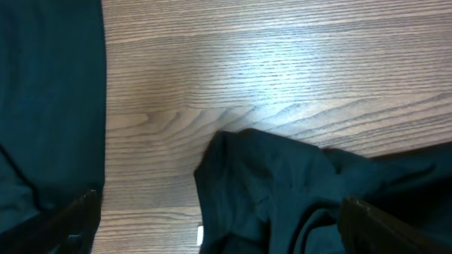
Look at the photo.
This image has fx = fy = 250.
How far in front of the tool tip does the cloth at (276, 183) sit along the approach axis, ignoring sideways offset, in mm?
164 millimetres

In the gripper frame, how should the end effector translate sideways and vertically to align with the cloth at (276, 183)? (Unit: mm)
67 millimetres to the right; 134 millimetres down

